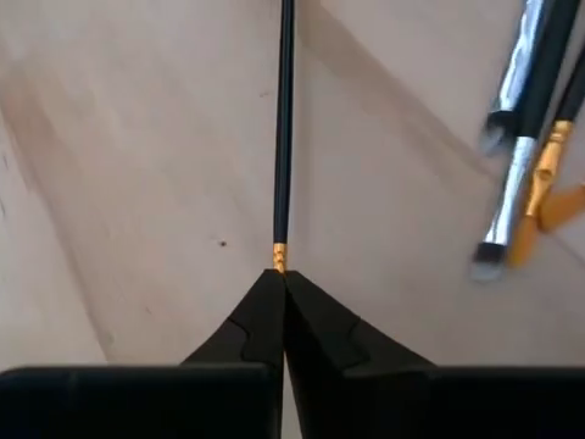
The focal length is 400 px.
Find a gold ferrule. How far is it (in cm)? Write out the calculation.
Location: (545, 170)
Endpoints: (530, 215), (562, 120)
Size in the image = √((562 - 530)² + (215 - 120)²) = 100 px
Actual size ≈ 2.7 cm
Depth = focal length × actual size / size in the image = 400 × 2.7 / 100 = 10.8 cm
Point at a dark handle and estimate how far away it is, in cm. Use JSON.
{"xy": [553, 43], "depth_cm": 10.8}
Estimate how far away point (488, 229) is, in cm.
10.7
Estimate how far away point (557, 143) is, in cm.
10.3
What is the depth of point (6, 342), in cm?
16.4
